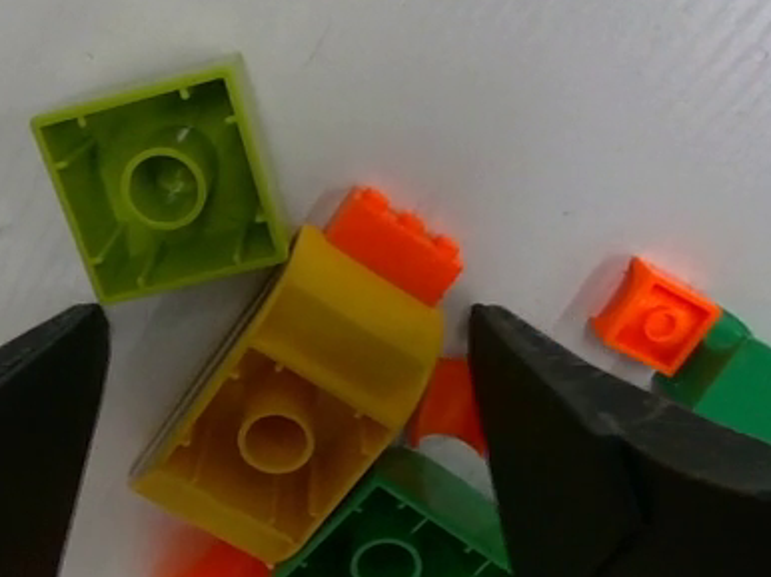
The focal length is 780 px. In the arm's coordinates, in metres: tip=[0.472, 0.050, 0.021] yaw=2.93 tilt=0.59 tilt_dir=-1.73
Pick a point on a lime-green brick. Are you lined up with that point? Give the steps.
Lime-green brick: at (158, 174)
Where the gripper would land: (282, 321)
Error right in the picture ≈ -0.019 m
Error up in the picture ≈ 0.032 m
Picture right, in the arm's axes = (cos(yaw), sin(yaw)) = (cos(2.93), sin(2.93)) = (-0.978, 0.210)
Picture up, in the arm's axes = (-sin(yaw), cos(yaw)) = (-0.210, -0.978)
Move = error right × picture right + error up × picture up = -0.019 × (-0.978, 0.210) + 0.032 × (-0.210, -0.978) = (0.012, -0.035) m
Target = tip + move = (0.472, 0.050) + (0.012, -0.035) = (0.484, 0.015) m
Length of the move = √(0.012² + (-0.035)²) = 0.037 m
Lined up (within 0.02 m)? 0.037 ≥ 0.02, so no
